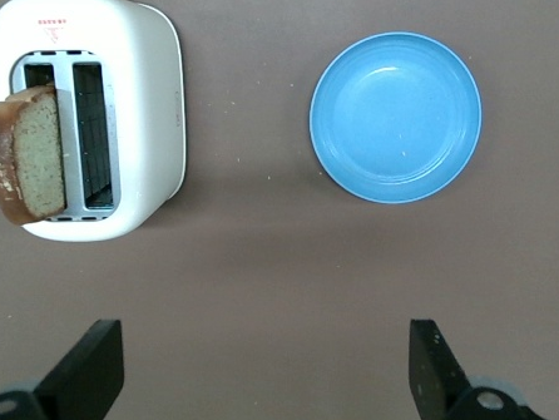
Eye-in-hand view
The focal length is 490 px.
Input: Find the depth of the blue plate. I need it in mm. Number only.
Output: 572
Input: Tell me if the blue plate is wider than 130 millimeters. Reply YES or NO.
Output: YES.
